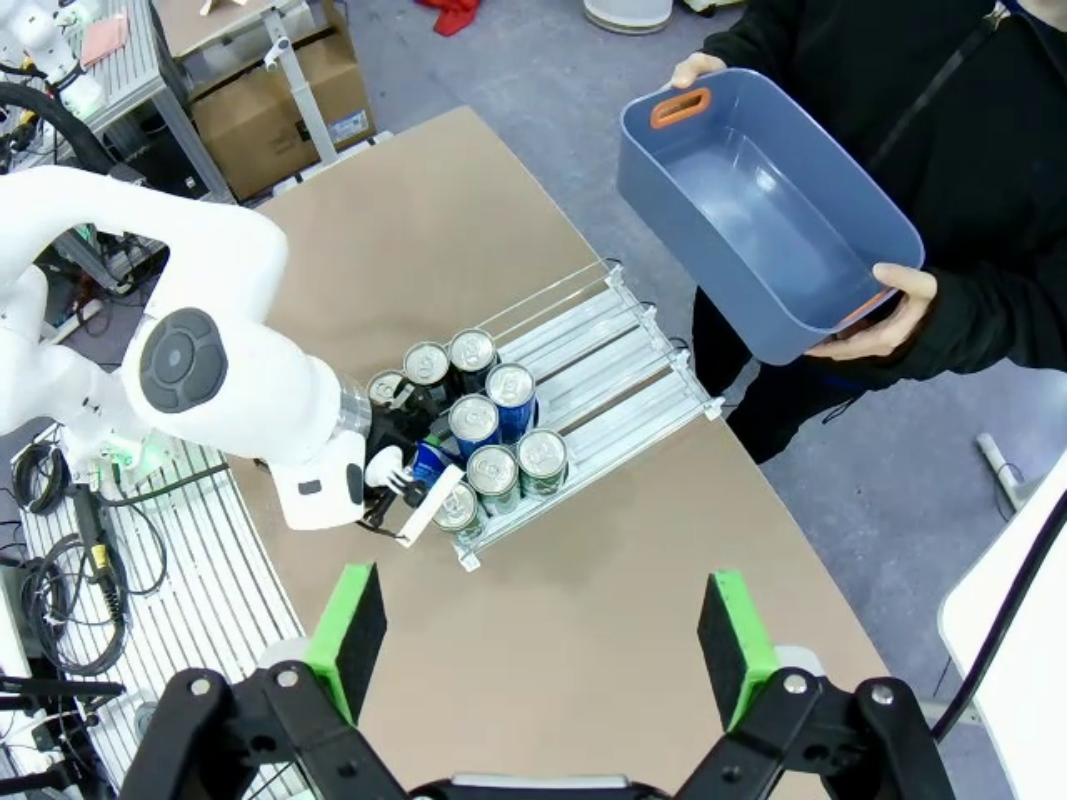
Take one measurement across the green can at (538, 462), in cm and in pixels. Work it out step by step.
Physical span ≈ 4.8 cm
Edge pixels: (519, 462), (567, 462)
Span in pixels = 567 − 519 = 48 px
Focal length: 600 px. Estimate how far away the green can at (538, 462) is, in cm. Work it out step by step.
Distance from the camera = focal length × physical span ÷ span in pixels = 600 × 4.8 ÷ 48 = 60.0 cm
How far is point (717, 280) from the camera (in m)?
0.53
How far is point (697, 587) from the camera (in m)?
0.69
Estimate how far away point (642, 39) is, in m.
2.20
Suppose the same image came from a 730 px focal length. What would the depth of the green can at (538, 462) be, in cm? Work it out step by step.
Distance from the camera = focal length × physical span ÷ span in pixels = 730 × 4.8 ÷ 48 = 73.0 cm
